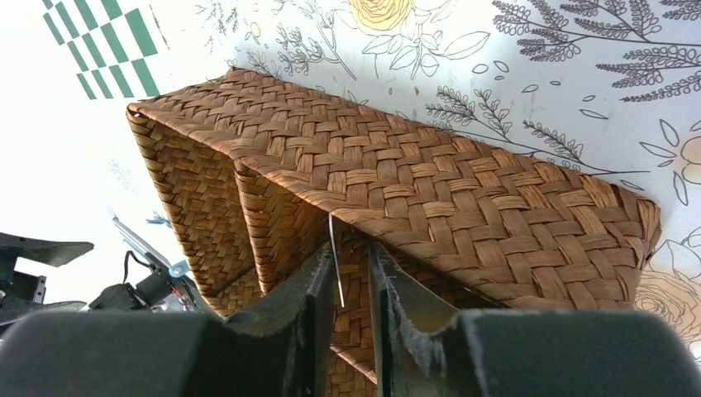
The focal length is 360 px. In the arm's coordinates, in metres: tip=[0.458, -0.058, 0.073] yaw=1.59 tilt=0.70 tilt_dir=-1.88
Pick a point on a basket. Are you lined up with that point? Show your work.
Basket: pixel (514, 233)
Where the gripper would land if it went straight down: (431, 175)
Offset right in the picture ≈ 0.054 m
Offset up in the picture ≈ 0.024 m, after correcting for the viewing angle (in raw pixels, the point is below the landing spot)
Picture right, in the arm's axes = (cos(yaw), sin(yaw)) = (cos(1.59), sin(1.59)) = (-0.019, 1.000)
Picture up, in the arm's axes = (-sin(yaw), cos(yaw)) = (-1.000, -0.019)
Move = offset right × picture right + offset up × picture up = 0.054 × (-0.019, 1.000) + 0.024 × (-1.000, -0.019) = (-0.025, 0.054) m
Target = tip + move = (0.458, -0.058) + (-0.025, 0.054) = (0.433, -0.004) m
Distance to move = √((-0.025)² + 0.054²) = 0.060 m
Lined up (within 0.02 m)? 0.060 ≥ 0.02, so no
